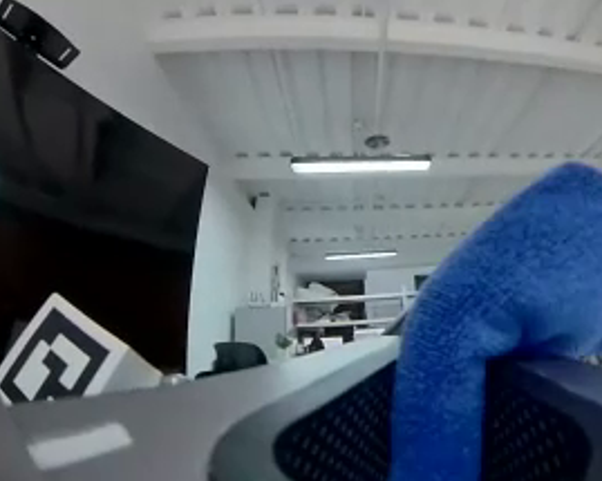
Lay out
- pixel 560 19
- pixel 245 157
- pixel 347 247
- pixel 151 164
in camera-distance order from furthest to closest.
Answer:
pixel 347 247 > pixel 245 157 > pixel 560 19 > pixel 151 164

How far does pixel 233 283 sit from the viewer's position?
3623mm

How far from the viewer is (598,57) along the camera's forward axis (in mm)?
1427

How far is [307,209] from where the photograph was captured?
460.6 centimetres

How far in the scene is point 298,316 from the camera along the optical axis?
4.922 meters

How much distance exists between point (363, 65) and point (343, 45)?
41.1 centimetres

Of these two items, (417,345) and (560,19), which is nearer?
(417,345)

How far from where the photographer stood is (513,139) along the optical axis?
8.922 ft

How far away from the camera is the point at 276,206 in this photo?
438.8 cm

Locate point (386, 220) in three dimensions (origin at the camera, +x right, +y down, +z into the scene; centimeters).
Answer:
(108.7, -24.9, 438.2)

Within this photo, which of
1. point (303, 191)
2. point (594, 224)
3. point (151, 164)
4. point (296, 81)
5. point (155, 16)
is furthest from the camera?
point (303, 191)

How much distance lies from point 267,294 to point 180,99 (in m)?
2.241

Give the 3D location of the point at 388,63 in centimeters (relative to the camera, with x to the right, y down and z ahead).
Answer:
(52.8, -120.3, 207.1)

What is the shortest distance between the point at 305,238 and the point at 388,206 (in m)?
1.215

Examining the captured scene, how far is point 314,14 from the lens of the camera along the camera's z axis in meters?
1.800

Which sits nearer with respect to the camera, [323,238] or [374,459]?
[374,459]

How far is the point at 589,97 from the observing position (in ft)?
6.370

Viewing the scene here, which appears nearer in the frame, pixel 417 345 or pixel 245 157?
pixel 417 345

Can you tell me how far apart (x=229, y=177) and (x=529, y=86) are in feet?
9.662

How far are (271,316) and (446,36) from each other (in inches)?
106.41

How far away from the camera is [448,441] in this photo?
84 mm

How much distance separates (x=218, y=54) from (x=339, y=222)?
109.31 inches

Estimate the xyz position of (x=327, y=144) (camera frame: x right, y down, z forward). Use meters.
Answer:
(0.223, -0.902, 3.185)
